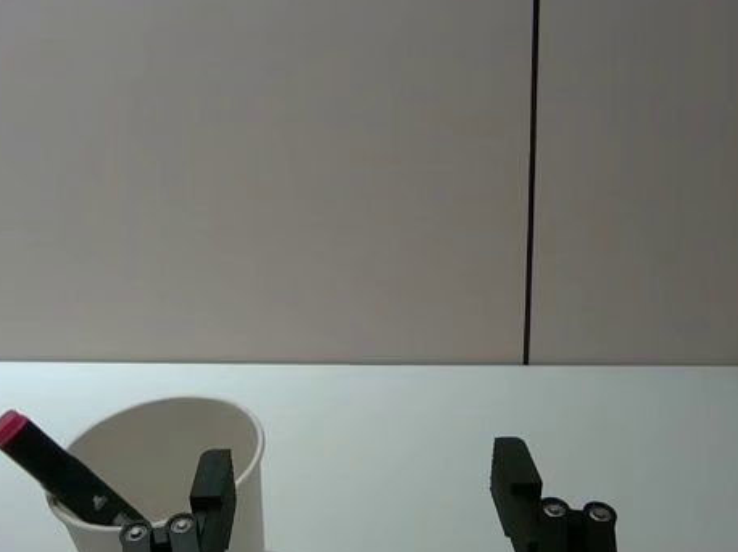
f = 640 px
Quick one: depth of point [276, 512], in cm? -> 38.6 cm
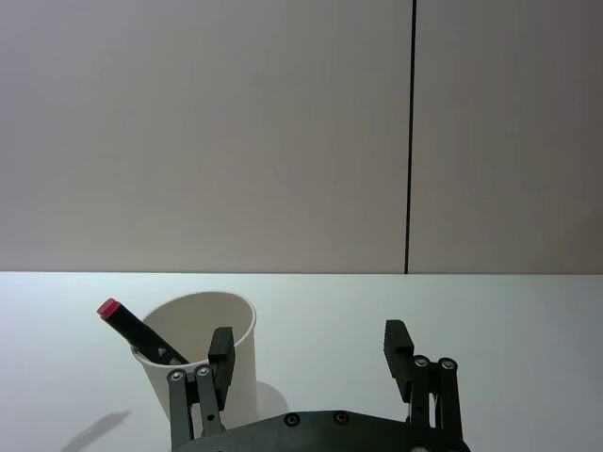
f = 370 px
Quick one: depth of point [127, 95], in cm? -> 47.4 cm
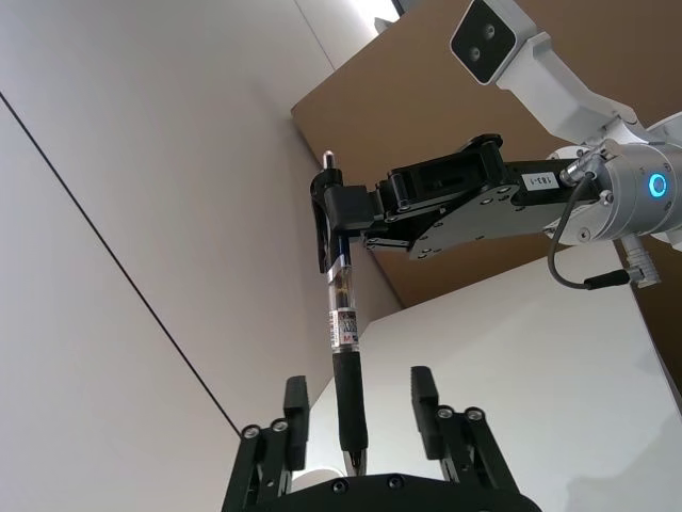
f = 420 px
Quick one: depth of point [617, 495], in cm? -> 32.7 cm
